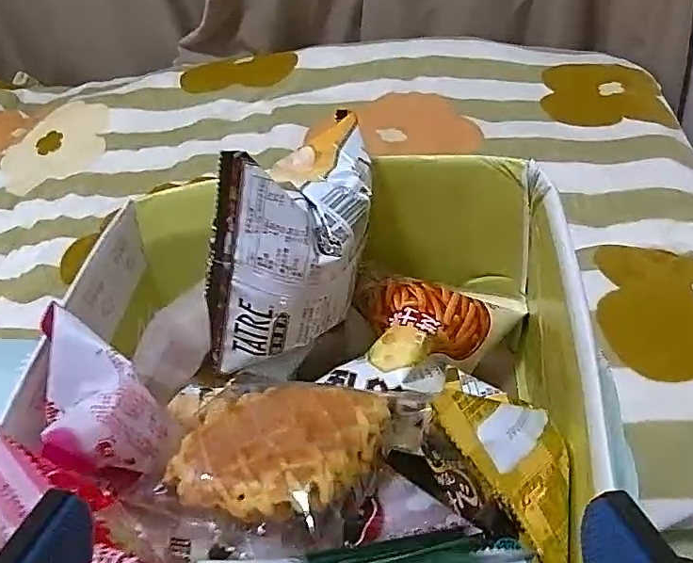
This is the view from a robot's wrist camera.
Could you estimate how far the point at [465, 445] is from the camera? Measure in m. 0.184 m
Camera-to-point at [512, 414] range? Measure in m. 0.194 m
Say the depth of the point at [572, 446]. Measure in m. 0.204 m
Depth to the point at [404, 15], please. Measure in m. 1.260 m
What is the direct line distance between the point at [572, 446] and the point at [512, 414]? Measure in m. 0.034 m
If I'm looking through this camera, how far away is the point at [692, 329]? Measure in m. 0.506 m
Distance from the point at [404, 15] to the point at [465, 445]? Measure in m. 1.278 m
